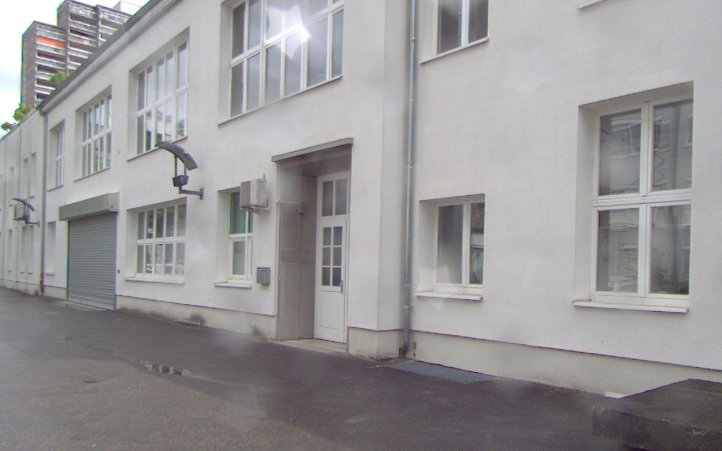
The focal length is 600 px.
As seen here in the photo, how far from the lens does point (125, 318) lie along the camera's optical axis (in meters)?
14.9

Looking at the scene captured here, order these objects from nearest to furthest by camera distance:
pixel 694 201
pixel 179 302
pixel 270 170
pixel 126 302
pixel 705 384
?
pixel 705 384 < pixel 694 201 < pixel 270 170 < pixel 179 302 < pixel 126 302

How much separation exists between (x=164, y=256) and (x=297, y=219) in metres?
10.3

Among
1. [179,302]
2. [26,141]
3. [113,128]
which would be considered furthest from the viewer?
[26,141]

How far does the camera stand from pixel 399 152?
9901 millimetres

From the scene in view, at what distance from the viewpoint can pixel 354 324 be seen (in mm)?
9836

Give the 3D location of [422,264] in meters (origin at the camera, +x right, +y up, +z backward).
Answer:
(1.01, -0.62, -9.75)

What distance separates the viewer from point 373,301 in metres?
9.45

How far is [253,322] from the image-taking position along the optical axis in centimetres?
1244

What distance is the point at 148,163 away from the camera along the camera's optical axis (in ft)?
57.3

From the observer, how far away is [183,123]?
15639mm

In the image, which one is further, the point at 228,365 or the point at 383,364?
the point at 383,364

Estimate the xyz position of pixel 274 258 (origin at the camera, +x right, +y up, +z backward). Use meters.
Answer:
(-1.74, -0.64, -11.95)

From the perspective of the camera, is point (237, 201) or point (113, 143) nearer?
point (237, 201)

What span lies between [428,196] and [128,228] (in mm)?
12727

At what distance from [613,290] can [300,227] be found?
6523 millimetres

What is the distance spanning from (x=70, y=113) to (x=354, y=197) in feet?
62.4

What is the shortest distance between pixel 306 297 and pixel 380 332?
3030 mm

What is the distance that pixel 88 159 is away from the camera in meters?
23.2

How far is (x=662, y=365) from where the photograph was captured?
259 inches

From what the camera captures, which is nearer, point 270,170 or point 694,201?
point 694,201

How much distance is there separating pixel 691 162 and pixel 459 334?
12.7ft

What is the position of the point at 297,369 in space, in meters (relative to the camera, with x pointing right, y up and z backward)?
(-1.28, -2.79, -11.86)
